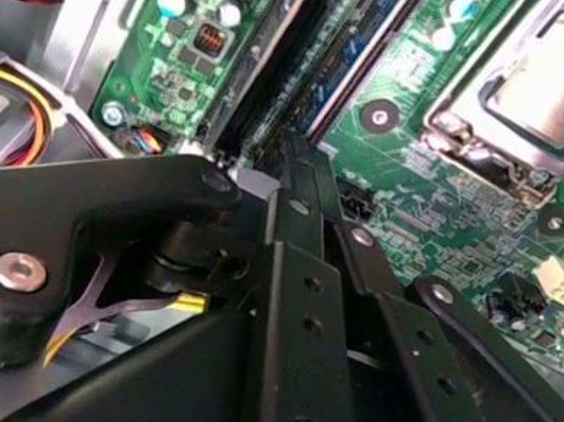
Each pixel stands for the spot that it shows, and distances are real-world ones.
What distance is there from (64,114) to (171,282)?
3.33 inches

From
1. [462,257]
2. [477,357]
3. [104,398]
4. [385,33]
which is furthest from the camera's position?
[462,257]

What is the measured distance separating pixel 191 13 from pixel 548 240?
0.15 m

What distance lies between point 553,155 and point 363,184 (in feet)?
0.20

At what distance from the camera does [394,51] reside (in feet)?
0.56

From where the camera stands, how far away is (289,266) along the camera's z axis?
0.324 ft

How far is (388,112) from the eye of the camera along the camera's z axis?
0.18 meters

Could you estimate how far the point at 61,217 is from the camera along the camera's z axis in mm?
86

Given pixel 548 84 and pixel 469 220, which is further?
pixel 469 220

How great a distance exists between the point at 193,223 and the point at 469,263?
136mm

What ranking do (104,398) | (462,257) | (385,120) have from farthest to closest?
(462,257) → (385,120) → (104,398)

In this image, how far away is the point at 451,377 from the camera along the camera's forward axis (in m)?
0.09

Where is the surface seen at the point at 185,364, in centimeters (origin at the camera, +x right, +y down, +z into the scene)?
(-1.3, 2.1, 7.7)

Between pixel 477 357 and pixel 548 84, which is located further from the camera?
pixel 548 84

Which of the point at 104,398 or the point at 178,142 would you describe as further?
the point at 178,142

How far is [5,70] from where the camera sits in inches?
6.18

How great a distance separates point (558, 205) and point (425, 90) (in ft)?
0.21

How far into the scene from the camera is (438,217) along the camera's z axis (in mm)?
204

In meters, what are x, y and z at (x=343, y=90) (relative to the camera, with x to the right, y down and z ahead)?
(0.019, -0.037, 0.175)

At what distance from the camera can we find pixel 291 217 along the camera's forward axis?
12.1cm

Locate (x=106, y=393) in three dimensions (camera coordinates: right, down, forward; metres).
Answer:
(-0.021, 0.022, 0.067)

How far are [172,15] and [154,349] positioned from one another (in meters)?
0.11

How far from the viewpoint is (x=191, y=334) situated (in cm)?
8.3
